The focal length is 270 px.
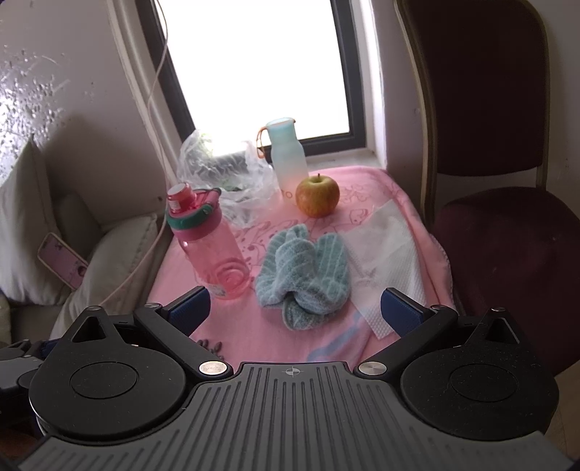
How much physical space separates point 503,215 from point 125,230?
81.5 cm

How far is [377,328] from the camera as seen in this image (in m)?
0.304

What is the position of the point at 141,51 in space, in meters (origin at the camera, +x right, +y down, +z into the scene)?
(-0.362, -0.417, 0.463)

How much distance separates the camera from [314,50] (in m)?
0.545

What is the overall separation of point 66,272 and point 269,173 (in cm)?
57.0

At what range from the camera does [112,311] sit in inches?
15.96

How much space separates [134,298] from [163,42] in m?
0.594

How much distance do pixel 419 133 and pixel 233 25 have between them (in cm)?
49.5

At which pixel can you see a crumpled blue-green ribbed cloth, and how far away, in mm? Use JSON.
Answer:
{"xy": [303, 276], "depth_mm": 322}

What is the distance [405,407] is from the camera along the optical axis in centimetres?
4.4

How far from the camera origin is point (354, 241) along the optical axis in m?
0.432

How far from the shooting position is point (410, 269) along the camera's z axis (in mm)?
348

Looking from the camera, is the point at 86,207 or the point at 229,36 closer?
the point at 229,36

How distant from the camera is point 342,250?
39.1 centimetres

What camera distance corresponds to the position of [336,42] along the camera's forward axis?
0.526 m

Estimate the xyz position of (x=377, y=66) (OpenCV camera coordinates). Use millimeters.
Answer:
(167, -328, 465)

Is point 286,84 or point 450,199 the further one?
point 286,84

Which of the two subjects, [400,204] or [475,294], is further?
[400,204]
